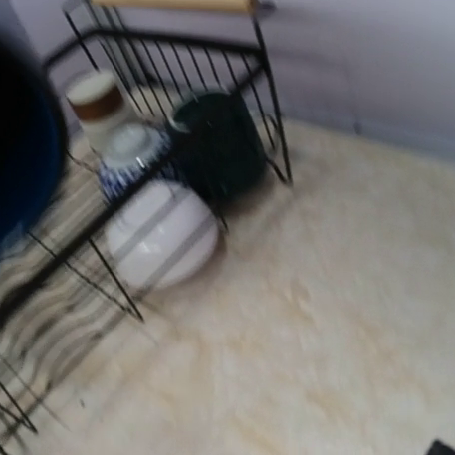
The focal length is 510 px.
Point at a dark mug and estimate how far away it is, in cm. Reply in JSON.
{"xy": [222, 166], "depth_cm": 49.5}
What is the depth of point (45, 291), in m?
0.548
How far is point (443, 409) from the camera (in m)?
0.333
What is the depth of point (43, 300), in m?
0.540
